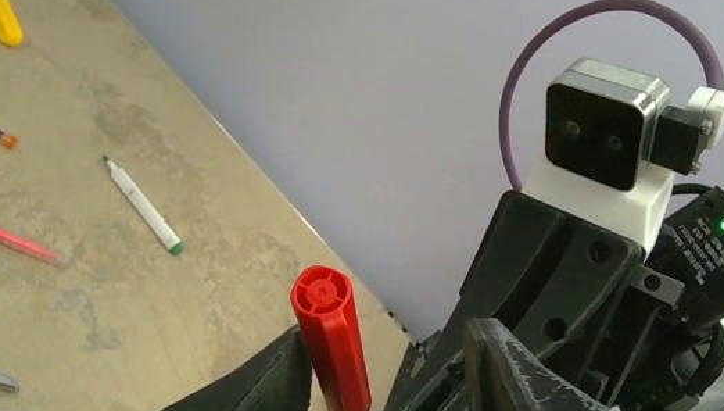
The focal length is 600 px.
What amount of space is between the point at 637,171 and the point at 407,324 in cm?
65.8

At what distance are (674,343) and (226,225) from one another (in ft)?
1.550

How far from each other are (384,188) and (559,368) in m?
0.596

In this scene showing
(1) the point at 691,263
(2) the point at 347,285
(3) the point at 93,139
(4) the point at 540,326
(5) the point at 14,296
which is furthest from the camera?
(3) the point at 93,139

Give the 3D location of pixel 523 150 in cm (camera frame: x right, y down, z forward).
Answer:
(20.2, -6.8, 72.6)

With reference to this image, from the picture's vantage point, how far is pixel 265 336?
0.588m

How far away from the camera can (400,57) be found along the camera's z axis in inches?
29.14

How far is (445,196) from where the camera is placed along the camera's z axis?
77.5cm

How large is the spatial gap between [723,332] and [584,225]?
0.200 metres

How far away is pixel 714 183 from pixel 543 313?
592 millimetres

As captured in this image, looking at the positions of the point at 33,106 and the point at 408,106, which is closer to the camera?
the point at 33,106

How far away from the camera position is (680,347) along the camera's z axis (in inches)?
11.92

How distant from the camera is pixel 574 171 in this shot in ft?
0.768

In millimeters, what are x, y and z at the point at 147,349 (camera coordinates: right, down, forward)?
(-166, 113, 481)

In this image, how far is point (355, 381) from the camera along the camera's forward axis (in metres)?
0.129

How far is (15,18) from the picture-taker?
59.1 centimetres

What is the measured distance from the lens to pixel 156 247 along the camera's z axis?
1.827ft

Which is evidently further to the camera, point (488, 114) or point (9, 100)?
point (488, 114)

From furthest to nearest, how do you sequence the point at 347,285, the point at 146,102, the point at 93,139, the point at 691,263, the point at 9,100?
the point at 146,102
the point at 93,139
the point at 9,100
the point at 691,263
the point at 347,285

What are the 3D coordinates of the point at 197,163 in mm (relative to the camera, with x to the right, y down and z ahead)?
(-179, -46, 686)

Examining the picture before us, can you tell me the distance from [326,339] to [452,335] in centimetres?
9.6

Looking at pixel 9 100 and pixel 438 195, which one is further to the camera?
pixel 438 195

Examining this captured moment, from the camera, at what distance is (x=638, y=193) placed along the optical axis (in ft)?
0.730
